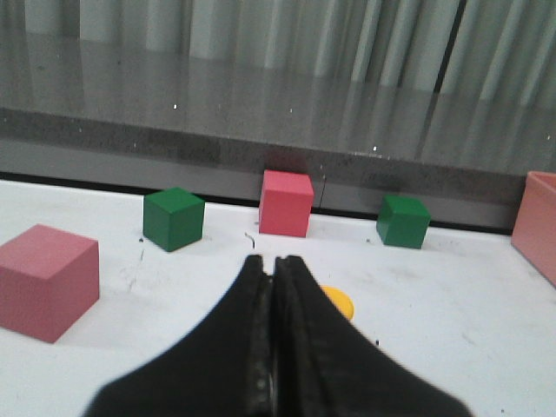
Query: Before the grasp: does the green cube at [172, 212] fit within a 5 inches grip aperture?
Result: Yes.
